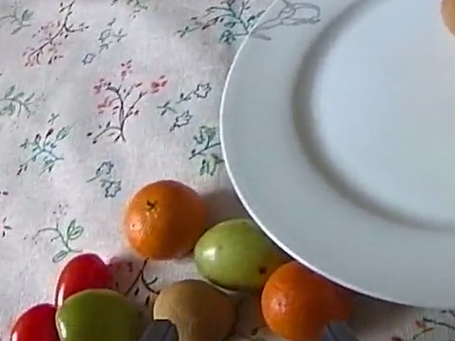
I'm about to grab the larger orange at [163, 214]. How wide is it?
(1) 1.1 cm
(2) 3.4 cm
(3) 1.9 cm
(4) 0.6 cm
2
